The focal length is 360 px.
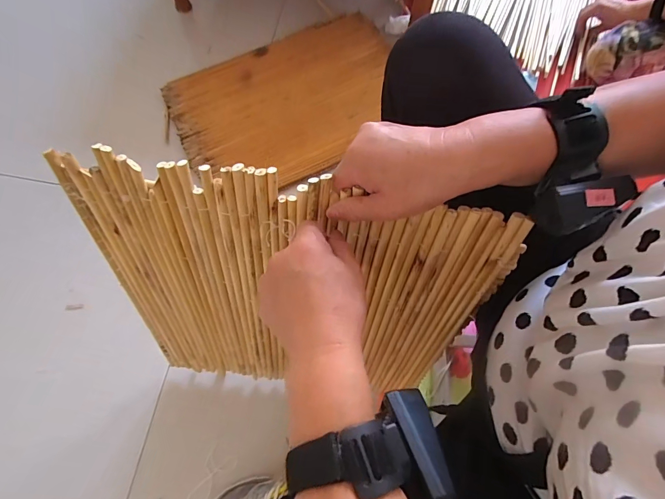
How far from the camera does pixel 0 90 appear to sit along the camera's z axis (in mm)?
1011

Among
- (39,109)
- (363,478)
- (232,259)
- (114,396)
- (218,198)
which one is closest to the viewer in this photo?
(363,478)

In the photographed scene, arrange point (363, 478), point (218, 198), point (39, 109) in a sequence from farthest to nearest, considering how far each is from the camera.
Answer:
1. point (39, 109)
2. point (218, 198)
3. point (363, 478)

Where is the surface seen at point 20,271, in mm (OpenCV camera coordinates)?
(-617, 44, 713)

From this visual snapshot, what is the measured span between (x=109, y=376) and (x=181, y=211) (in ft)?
1.636

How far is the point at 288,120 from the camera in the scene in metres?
0.819

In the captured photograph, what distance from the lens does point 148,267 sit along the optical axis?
426mm

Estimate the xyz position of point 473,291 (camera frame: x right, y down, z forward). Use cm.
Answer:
(14.9, 4.4, 38.4)

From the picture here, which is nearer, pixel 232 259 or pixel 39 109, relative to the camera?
pixel 232 259

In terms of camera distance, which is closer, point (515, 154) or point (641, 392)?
point (641, 392)

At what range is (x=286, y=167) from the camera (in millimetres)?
789

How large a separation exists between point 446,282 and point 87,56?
47.41 inches

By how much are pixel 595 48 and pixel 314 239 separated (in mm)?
873

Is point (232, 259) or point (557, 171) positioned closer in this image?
point (557, 171)

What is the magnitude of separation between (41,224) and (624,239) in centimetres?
92.1

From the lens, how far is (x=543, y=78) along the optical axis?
83.4cm

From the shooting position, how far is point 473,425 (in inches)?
16.31

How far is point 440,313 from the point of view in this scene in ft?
1.392

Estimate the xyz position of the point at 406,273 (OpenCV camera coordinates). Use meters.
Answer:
(0.076, 0.024, 0.373)

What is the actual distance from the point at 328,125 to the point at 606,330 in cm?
68.7

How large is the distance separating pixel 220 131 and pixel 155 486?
27.16 inches

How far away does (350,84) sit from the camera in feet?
2.771

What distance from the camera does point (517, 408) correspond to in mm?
315
